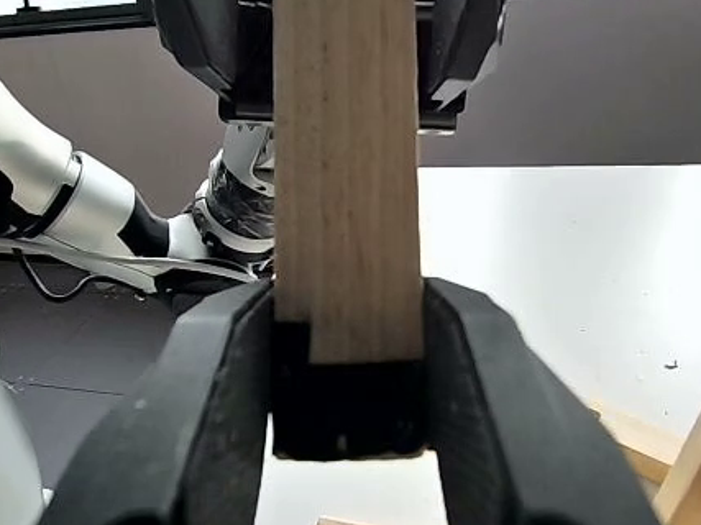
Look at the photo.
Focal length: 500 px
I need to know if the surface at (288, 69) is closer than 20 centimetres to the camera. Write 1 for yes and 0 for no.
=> 1
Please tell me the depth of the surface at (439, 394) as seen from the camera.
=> roughly 8.6 centimetres
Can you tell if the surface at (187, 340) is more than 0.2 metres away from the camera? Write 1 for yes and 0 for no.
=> 0
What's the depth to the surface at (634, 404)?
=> roughly 40.1 centimetres
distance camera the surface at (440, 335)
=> roughly 8.5 centimetres
